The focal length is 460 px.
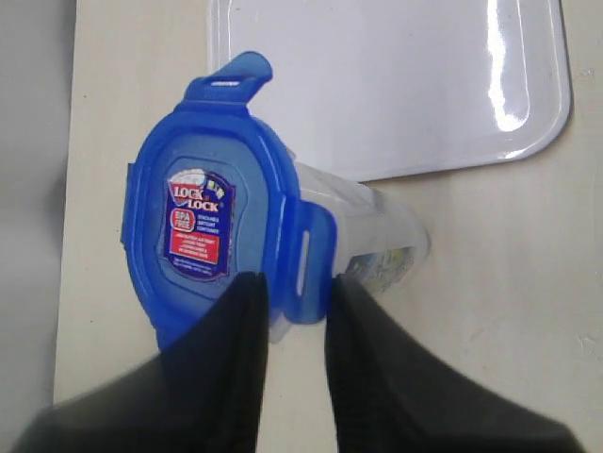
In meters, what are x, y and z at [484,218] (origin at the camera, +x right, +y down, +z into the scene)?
(0.110, 0.008, 0.277)

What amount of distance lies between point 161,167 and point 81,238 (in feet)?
1.256

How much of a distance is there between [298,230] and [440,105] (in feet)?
0.654

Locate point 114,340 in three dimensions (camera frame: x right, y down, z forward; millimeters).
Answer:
(-182, 132, 459)

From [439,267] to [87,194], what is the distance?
386 mm

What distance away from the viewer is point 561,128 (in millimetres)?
256

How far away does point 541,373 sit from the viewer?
0.255 metres

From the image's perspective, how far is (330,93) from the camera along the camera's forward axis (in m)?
0.343

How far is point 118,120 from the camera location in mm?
484

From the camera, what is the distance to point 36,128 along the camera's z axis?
51.5 centimetres

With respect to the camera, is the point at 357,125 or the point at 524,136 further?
the point at 357,125

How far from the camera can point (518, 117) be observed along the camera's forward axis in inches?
10.63

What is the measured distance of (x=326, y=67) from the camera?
34.6 cm

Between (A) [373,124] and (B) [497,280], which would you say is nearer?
(B) [497,280]

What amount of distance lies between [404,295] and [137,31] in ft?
1.234

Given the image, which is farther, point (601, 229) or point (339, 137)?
point (339, 137)

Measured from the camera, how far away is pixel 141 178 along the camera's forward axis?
0.178 m
